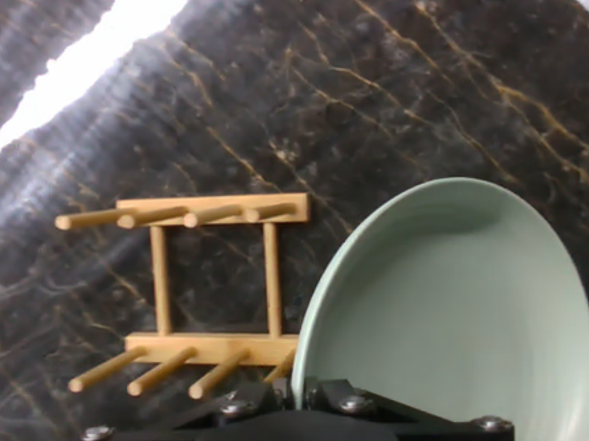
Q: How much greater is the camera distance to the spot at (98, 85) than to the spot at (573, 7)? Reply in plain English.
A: Taking the spot at (573, 7) as the reference, the spot at (98, 85) is farther away by 0.093 m.
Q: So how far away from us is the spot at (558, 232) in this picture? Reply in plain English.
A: From the viewpoint of this photo, the spot at (558, 232) is 0.434 m away.
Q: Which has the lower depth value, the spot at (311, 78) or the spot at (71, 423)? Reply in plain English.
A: Depth-wise, of the spot at (311, 78) and the spot at (71, 423), the nearer is the spot at (311, 78).
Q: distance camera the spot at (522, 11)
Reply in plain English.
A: The distance between the lens and the spot at (522, 11) is 0.422 m.
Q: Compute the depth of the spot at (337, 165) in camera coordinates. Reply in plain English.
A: The estimated depth of the spot at (337, 165) from the camera is 0.467 m.
